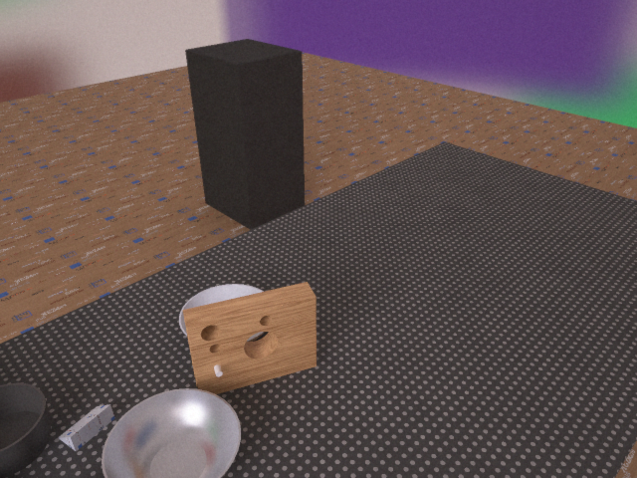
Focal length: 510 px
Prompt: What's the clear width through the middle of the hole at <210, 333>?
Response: about 2.9 cm

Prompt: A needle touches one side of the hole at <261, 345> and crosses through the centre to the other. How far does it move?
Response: about 5.5 cm

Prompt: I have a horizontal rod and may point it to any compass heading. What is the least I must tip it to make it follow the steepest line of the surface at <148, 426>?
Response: about 48°

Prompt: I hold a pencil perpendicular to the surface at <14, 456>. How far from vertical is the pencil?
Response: about 84°

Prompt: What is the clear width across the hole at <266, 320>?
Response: about 2.0 cm

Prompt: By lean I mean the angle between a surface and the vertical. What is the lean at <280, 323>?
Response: about 0°

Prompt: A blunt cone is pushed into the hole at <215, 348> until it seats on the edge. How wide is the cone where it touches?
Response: about 1.8 cm

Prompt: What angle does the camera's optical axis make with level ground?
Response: about 32°

